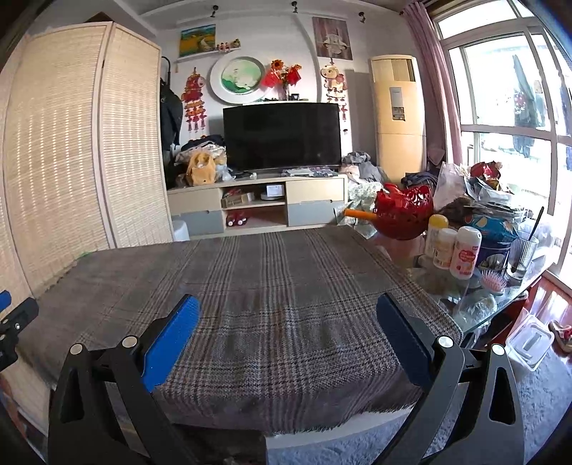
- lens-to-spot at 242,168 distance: 1.91 m
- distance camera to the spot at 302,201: 1.67 m
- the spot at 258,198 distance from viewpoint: 1.80 m
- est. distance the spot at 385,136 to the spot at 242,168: 1.35 m
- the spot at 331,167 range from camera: 2.00 m
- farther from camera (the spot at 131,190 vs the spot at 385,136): The spot at 385,136
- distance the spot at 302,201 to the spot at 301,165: 0.48 m
